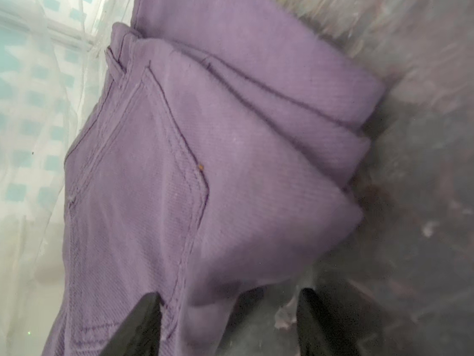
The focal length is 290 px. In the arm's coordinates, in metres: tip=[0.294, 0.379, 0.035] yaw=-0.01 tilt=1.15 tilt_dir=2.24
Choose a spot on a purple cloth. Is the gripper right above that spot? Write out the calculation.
Purple cloth: at (220, 147)
Going straight down, the gripper lands at: (280, 307)
Offset right in the picture ≈ -0.003 m
Offset up in the picture ≈ 0.054 m
Picture right, in the arm's axes = (cos(yaw), sin(yaw)) = (cos(-0.01), sin(-0.01)) = (1.000, -0.010)
Picture up, in the arm's axes = (-sin(yaw), cos(yaw)) = (0.010, 1.000)
Move = offset right · picture right + offset up · picture up = -0.003 · (1.000, -0.010) + 0.054 · (0.010, 1.000) = (-0.002, 0.054) m
New position = tip + move = (0.294, 0.379) + (-0.002, 0.054) = (0.292, 0.433) m
Length of the move = √((-0.002)² + 0.054²) = 0.054 m
Lined up (within 0.02 m)? 0.054 ≥ 0.02, so no
